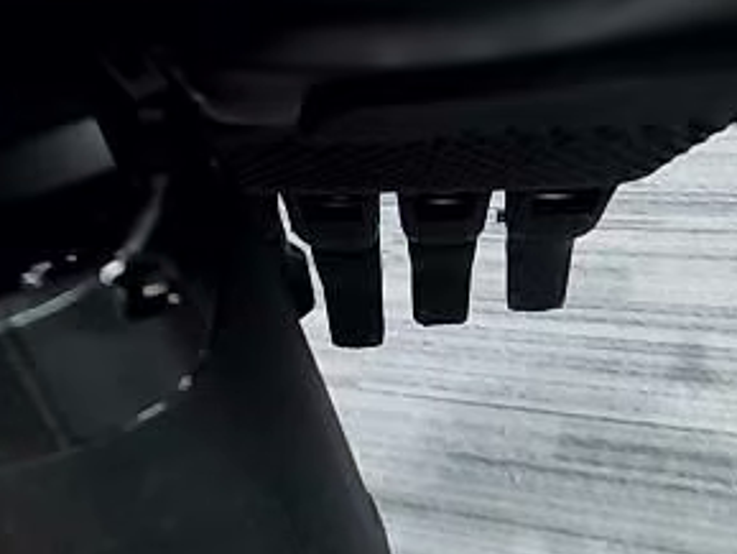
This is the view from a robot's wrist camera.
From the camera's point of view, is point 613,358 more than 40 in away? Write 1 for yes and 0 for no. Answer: 0
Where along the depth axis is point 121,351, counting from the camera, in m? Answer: 0.063 m
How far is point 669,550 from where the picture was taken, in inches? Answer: 22.2 in
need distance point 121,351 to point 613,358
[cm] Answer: 62.9 cm
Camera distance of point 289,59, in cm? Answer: 5.4 cm
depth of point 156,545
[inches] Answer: 2.7 in
